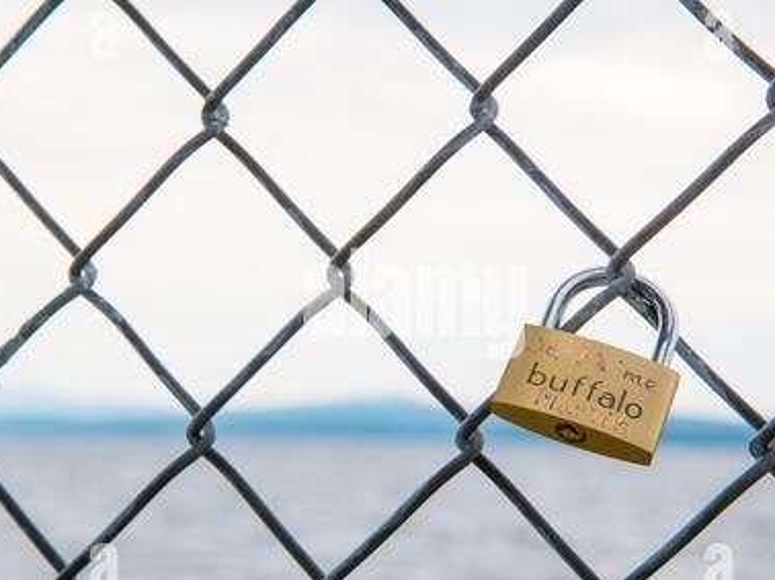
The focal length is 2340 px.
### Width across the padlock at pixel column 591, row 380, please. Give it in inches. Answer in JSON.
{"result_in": 1.7}

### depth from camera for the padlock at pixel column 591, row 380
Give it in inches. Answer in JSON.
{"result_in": 22.0}

